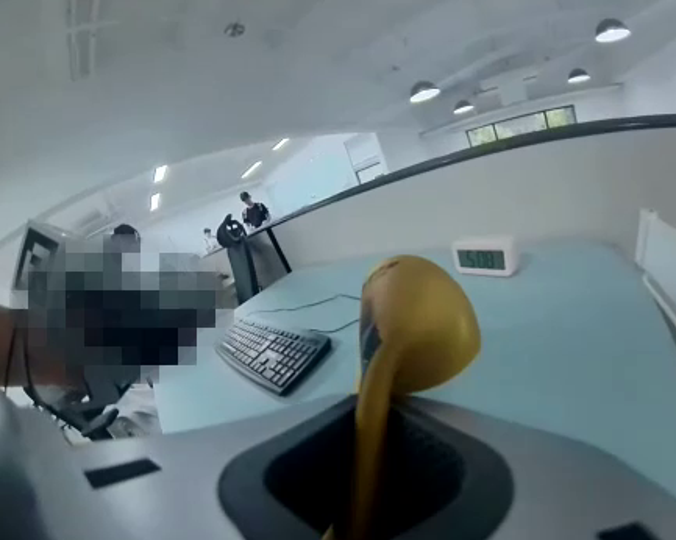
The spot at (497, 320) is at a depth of 12.5 in.
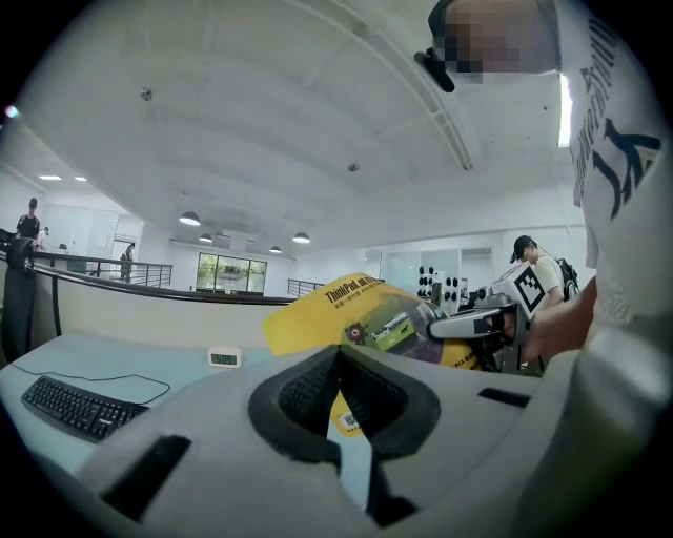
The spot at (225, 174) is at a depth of 122.9 in.
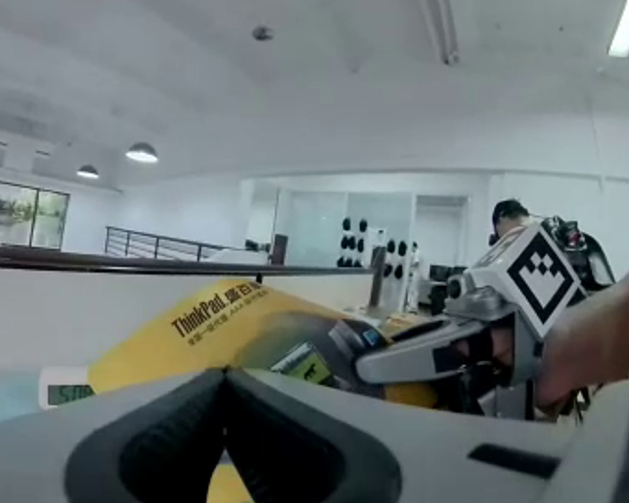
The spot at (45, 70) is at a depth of 90.6 in.
